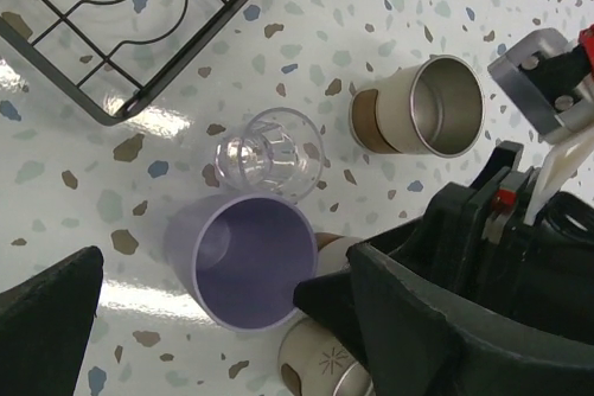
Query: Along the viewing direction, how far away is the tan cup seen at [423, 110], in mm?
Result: Approximately 408 mm
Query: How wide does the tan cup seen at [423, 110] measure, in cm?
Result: Approximately 6.6 cm
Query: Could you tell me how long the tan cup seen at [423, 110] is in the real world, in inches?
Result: Approximately 4.1 in
